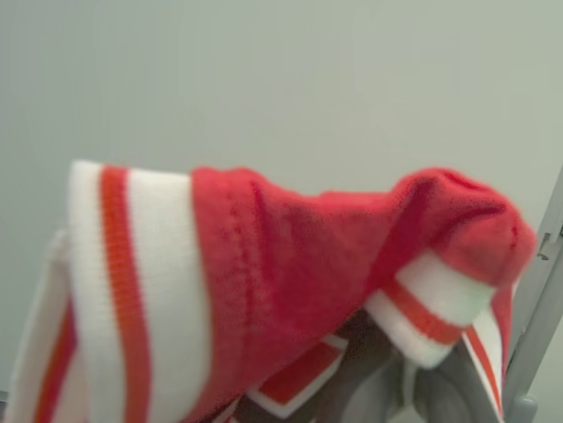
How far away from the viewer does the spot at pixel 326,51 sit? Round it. 21 inches
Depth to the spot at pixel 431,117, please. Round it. 21 inches
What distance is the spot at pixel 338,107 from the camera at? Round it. 22 inches
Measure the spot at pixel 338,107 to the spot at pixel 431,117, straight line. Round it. 4 inches
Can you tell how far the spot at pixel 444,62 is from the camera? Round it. 20 inches
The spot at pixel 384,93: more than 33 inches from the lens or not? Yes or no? no
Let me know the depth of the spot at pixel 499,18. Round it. 19 inches
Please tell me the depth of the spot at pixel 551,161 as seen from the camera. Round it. 20 inches
